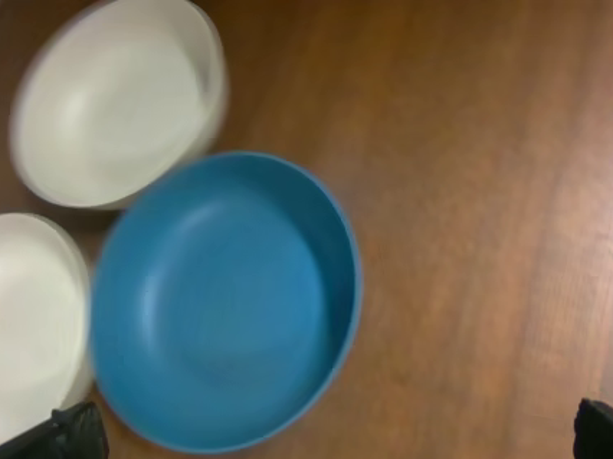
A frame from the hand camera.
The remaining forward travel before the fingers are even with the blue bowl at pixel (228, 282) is 9.6 inches.
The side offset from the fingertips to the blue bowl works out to 3.1 inches left.
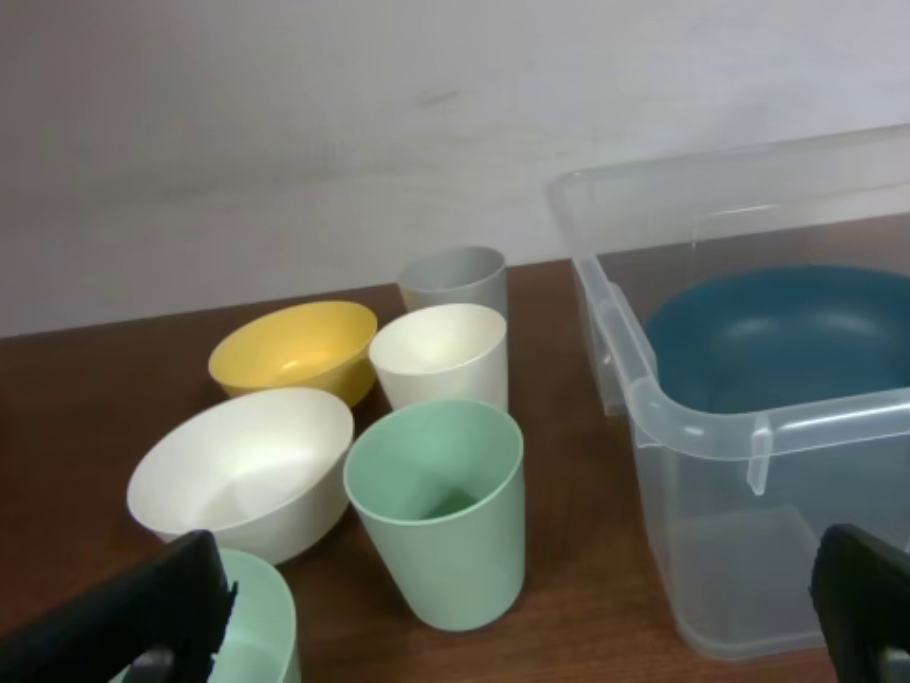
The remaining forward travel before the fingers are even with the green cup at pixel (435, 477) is 6.6 inches.
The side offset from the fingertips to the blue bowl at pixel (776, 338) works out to 6.5 inches right.
